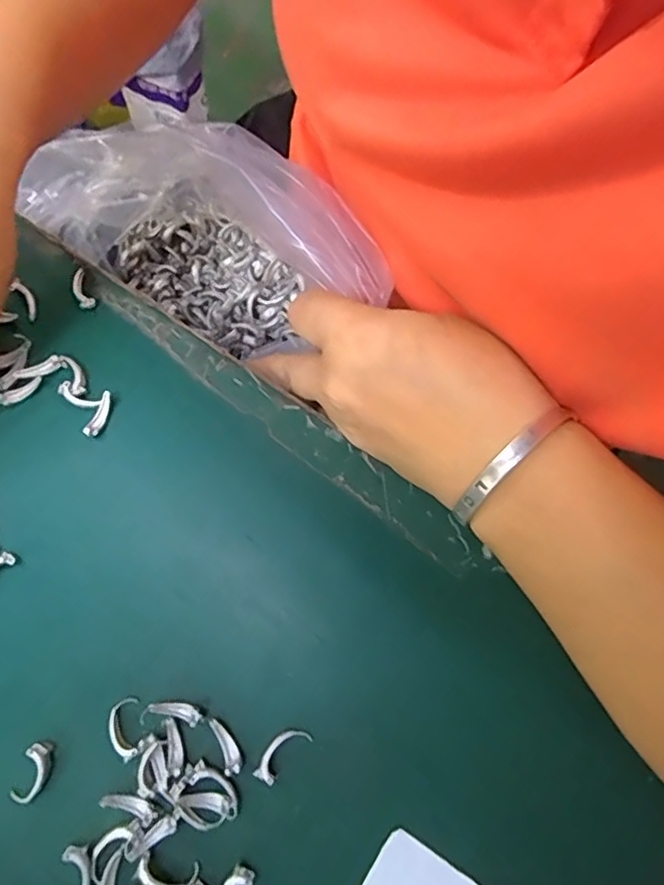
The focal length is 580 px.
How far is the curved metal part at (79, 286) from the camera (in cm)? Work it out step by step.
Endpoints: (75, 271), (91, 309)
Real span ~ 1.9 cm
Span in pixels = sqrt((91 - 75)**2 + (309 - 271)**2) = 41 px
Depth = focal length * real span / span in pixels = 580 * 1.9 / 41 = 26.9 cm
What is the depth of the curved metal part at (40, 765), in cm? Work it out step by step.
Endpoints: (46, 741), (22, 805)
Real span ~ 2.5 cm
Span in pixels = sqrt((46 - 22)**2 + (805 - 741)**2) = 68 px
Depth = focal length * real span / span in pixels = 580 * 2.5 / 68 = 21.3 cm
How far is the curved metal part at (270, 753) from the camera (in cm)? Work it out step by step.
Endpoints: (302, 730), (257, 779)
Real span ~ 2.5 cm
Span in pixels = sqrt((302 - 257)**2 + (779 - 730)**2) = 67 px
Depth = focal length * real span / span in pixels = 580 * 2.5 / 67 = 21.6 cm
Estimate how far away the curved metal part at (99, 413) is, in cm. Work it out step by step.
Endpoints: (110, 392), (87, 437)
Real span ~ 2.1 cm
Span in pixels = sqrt((110 - 87)**2 + (437 - 392)**2) = 51 px
Depth = focal length * real span / span in pixels = 580 * 2.1 / 51 = 23.9 cm
